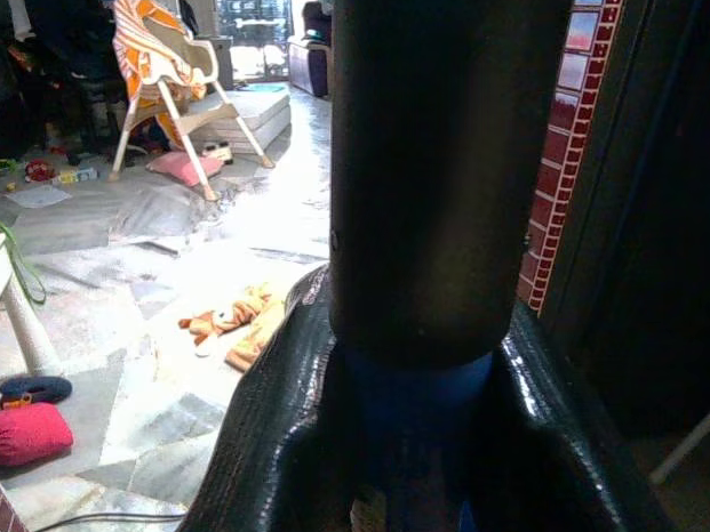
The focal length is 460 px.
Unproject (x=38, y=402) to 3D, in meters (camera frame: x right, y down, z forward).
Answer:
(-0.738, 0.318, 1.088)

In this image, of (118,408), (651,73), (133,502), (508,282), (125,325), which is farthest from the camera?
(125,325)

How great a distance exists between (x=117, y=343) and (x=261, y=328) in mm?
408

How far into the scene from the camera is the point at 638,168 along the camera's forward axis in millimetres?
659

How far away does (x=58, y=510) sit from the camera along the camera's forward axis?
2.997ft

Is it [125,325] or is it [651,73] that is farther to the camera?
[125,325]

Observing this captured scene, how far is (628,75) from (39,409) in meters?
1.26

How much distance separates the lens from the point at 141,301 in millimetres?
1467

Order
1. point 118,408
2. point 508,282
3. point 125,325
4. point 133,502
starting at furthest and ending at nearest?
1. point 125,325
2. point 118,408
3. point 133,502
4. point 508,282

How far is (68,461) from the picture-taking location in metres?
1.00

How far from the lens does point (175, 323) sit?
1.38m

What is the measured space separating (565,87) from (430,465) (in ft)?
2.23

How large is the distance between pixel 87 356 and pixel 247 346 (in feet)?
1.44

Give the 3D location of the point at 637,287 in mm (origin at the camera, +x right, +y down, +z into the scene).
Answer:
(483, 36, 794)

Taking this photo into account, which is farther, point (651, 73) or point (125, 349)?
point (125, 349)

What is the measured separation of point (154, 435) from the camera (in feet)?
3.46

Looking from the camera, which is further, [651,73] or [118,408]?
[118,408]

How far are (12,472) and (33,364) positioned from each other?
0.866ft

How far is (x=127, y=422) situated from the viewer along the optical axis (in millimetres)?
1082

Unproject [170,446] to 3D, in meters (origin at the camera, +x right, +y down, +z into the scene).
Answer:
(-0.406, 0.399, 1.031)

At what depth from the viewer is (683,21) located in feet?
1.82

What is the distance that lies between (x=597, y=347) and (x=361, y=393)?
0.91m

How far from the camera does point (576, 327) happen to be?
2.663 feet
